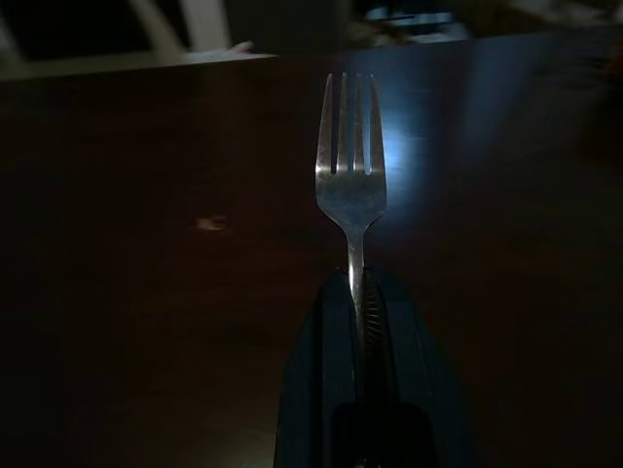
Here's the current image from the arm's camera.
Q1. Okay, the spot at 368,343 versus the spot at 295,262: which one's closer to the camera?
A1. the spot at 368,343

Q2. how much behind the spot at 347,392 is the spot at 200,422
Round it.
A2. 7 cm

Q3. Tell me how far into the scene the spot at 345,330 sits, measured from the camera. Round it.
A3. 8 cm

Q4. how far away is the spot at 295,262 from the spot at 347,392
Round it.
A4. 13 cm

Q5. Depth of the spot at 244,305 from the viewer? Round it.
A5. 18 cm

